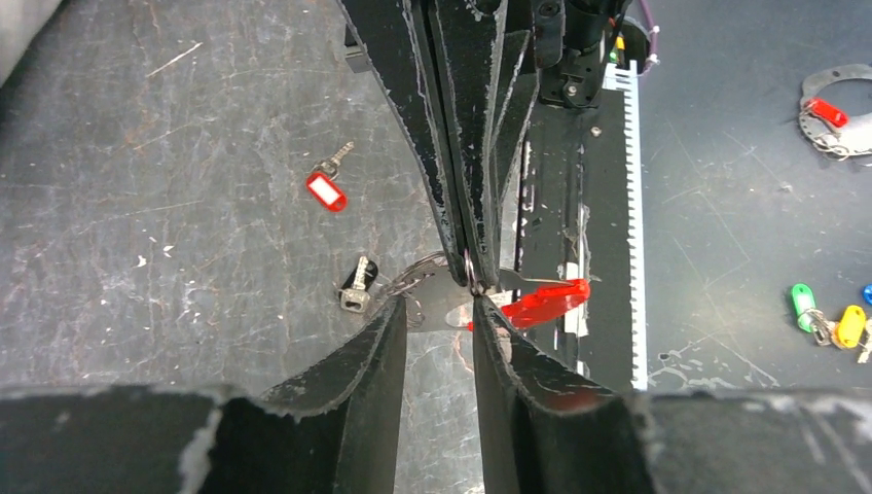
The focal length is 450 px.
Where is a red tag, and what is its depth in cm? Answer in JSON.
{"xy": [322, 187], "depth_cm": 44.4}
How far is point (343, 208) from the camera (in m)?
0.441
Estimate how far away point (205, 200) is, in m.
0.433
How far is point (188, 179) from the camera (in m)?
0.438
